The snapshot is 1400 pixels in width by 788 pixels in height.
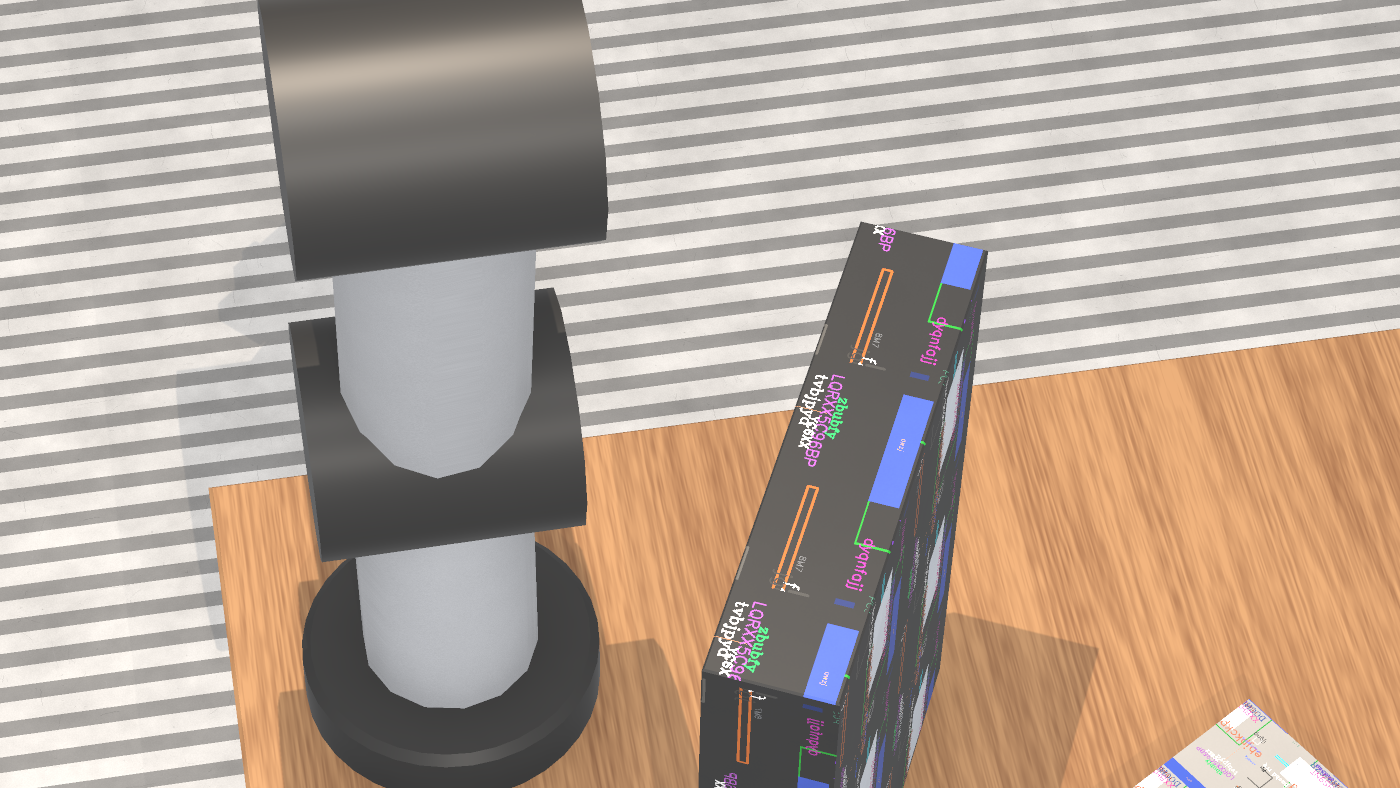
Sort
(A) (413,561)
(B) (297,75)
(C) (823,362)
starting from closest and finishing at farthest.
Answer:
1. (B) (297,75)
2. (C) (823,362)
3. (A) (413,561)

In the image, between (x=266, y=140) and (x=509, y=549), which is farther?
(x=266, y=140)

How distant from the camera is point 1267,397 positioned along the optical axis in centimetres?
182.8

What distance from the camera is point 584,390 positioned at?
2.748 meters

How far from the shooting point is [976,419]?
5.960 ft

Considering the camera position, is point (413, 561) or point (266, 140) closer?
point (413, 561)

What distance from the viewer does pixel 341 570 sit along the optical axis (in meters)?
1.714

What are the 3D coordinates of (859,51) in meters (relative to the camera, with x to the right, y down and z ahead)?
(0.125, -0.268, 2.959)

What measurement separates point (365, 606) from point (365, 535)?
113 mm

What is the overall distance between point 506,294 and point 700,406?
4.395 feet

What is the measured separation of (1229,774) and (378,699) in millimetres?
376

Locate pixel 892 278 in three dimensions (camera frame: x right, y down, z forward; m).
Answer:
(0.075, -0.045, 1.484)

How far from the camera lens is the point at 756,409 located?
2.740 m

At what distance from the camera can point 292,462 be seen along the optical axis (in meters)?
2.704

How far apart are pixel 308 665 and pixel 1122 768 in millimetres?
366

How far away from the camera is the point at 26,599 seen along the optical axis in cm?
262.8

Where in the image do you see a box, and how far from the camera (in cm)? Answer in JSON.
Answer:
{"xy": [852, 535], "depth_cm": 140.7}

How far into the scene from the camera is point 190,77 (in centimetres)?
293.2
